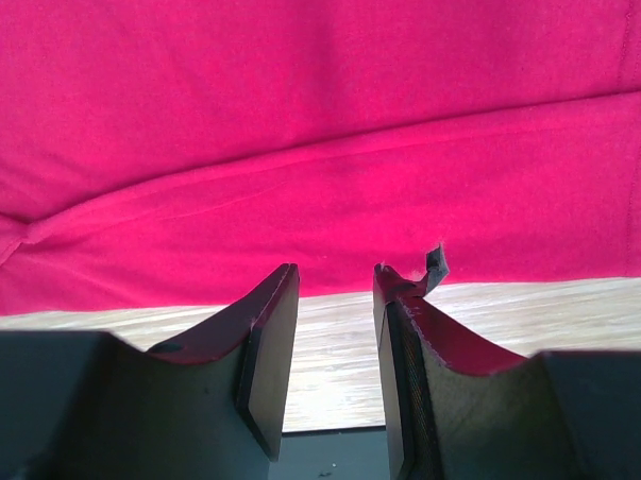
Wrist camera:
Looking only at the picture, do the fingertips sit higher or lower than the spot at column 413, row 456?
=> The fingertips are higher in the picture.
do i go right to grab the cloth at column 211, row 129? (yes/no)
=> no
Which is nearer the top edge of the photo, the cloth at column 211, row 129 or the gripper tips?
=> The cloth at column 211, row 129 is nearer the top of the photo than the gripper tips.
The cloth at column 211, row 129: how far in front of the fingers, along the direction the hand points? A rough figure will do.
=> Measured along the approach axis, the fingertips are short of the cloth at column 211, row 129 by 12 cm.
